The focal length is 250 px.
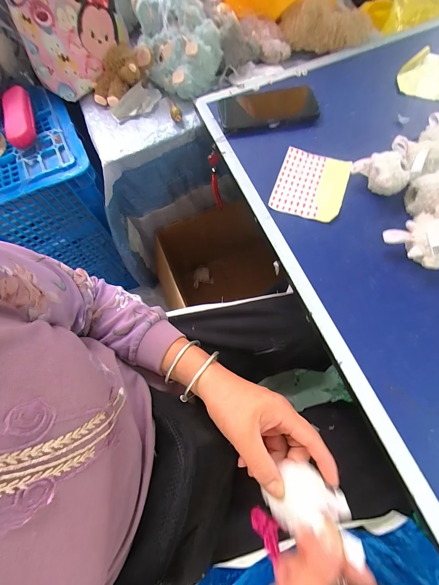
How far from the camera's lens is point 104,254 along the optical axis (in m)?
0.700

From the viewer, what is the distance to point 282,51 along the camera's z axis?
0.507 metres

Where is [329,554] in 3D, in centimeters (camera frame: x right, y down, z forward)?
(8.5, 20.4, 19.4)

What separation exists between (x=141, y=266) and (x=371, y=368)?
600mm

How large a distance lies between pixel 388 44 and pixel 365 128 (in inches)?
7.70

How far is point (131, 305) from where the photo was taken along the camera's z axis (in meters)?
0.340

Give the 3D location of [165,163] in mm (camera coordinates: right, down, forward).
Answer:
(-109, -262, 504)

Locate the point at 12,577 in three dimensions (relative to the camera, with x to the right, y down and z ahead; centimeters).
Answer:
(-11.7, 16.1, 14.1)

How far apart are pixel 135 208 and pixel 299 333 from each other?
46.5 cm

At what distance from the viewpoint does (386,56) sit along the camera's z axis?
45.1 cm

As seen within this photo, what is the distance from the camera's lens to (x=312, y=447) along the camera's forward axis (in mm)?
247

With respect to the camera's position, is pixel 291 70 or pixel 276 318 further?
pixel 291 70

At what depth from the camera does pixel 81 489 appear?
0.186 m

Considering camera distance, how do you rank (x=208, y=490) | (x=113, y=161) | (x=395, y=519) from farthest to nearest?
(x=113, y=161)
(x=395, y=519)
(x=208, y=490)

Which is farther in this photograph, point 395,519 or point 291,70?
point 291,70

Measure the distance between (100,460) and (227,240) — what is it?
0.686 metres

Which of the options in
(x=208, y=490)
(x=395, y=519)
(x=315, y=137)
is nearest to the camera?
(x=208, y=490)

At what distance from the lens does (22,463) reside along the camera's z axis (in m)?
0.165

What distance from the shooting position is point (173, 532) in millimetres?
258

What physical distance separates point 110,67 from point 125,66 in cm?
3.5

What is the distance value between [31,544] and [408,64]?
30.70 inches

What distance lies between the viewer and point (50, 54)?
44.6 cm

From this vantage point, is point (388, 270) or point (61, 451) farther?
point (388, 270)
